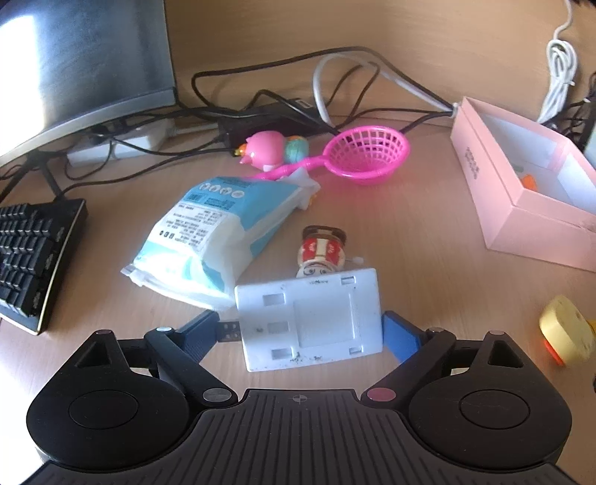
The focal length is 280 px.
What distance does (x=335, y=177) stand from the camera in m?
0.260

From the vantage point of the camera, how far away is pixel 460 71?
269 millimetres

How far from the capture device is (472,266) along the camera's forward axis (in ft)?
0.625

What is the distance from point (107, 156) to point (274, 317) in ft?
1.124

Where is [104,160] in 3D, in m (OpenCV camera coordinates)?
(-0.273, -0.120, 0.307)

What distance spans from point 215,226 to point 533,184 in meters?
0.283

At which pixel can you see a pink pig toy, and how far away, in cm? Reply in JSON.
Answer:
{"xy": [266, 147], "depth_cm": 24.7}

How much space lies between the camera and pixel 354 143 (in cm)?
26.5

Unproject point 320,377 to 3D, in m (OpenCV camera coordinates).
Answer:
(0.012, 0.075, 0.148)

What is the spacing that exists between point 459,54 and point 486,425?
39.0 centimetres

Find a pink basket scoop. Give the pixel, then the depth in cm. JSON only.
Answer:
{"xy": [367, 155], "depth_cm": 26.5}

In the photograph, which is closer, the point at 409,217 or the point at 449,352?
the point at 449,352

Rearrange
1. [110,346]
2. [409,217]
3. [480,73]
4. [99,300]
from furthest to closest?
1. [480,73]
2. [409,217]
3. [99,300]
4. [110,346]

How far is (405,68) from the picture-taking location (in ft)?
0.924

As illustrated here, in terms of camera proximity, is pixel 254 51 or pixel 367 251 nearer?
pixel 367 251

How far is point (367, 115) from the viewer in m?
0.338

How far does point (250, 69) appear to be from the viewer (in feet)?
0.841

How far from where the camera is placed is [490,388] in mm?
54

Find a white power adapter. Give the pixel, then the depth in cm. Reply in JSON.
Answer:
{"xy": [311, 317], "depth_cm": 13.8}

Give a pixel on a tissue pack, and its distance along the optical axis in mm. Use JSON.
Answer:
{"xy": [220, 239], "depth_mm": 160}

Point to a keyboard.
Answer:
(30,257)

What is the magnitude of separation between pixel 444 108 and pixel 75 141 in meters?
0.552

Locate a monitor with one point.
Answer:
[75,60]
